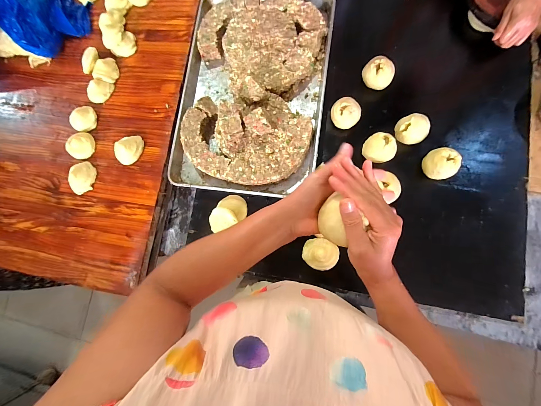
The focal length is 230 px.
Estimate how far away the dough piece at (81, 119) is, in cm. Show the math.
Edge pixels: (68, 119), (97, 119)
Actual span: about 8.7 cm
Span in the image = 97 - 68 = 29 px
Distance = focal length * actual span / span in the image = 230 * 8.7 / 29 = 69.0 cm
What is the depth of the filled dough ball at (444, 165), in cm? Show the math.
Edge pixels: (421, 163), (461, 163)
Actual span: about 10.0 cm
Span in the image = 461 - 421 = 40 px
Distance = focal length * actual span / span in the image = 230 * 10.0 / 40 = 57.5 cm
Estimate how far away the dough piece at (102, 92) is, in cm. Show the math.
Edge pixels: (86, 89), (114, 89)
Actual span: about 8.7 cm
Span in the image = 114 - 86 = 28 px
Distance = focal length * actual span / span in the image = 230 * 8.7 / 28 = 71.5 cm
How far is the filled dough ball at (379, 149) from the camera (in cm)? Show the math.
Edge pixels: (362, 147), (397, 147)
Actual span: about 9.0 cm
Span in the image = 397 - 362 = 35 px
Distance = focal length * actual span / span in the image = 230 * 9.0 / 35 = 59.1 cm
